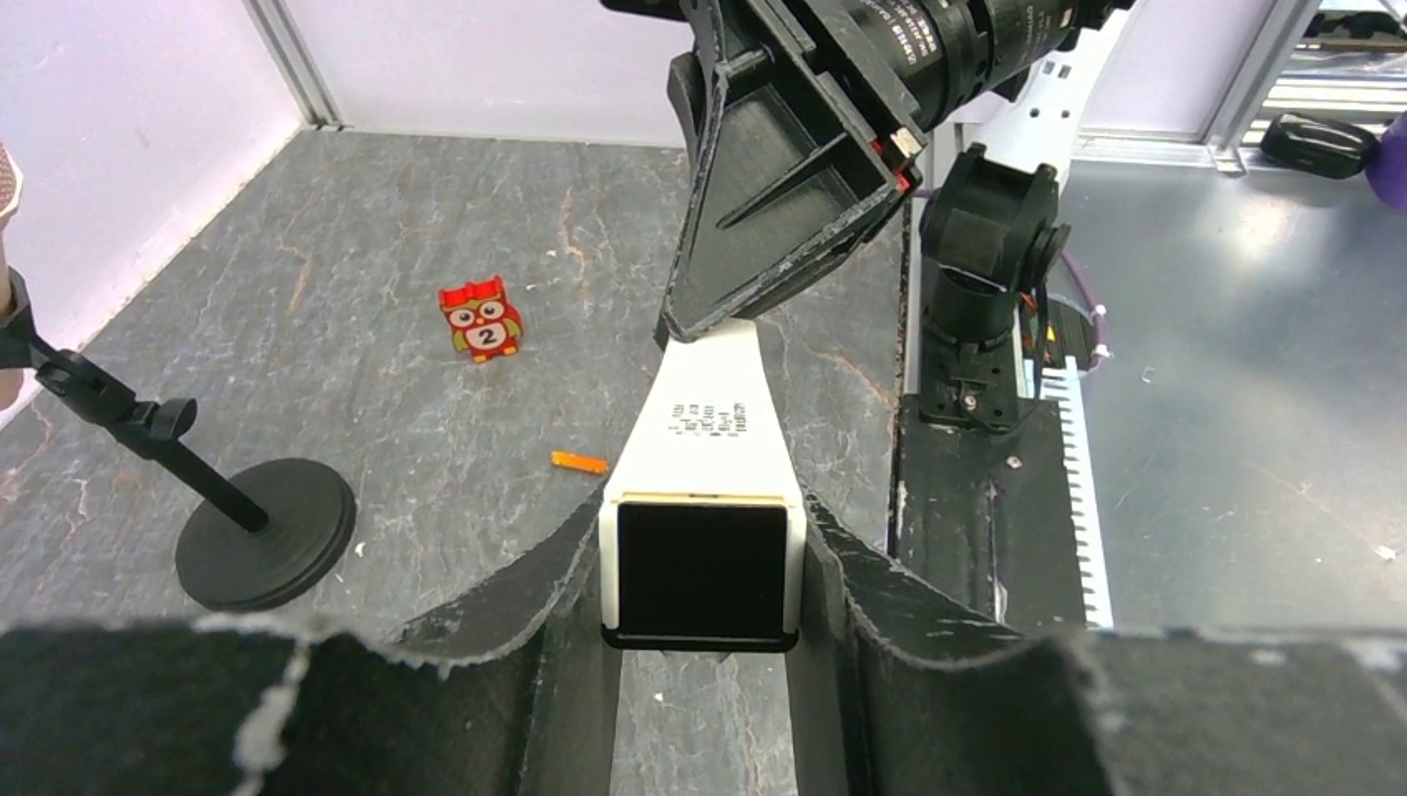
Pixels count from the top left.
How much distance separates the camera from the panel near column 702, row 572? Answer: 10.1 cm
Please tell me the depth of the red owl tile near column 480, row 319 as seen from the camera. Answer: 55.6 cm
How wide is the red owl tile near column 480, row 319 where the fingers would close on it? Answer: 5.2 cm
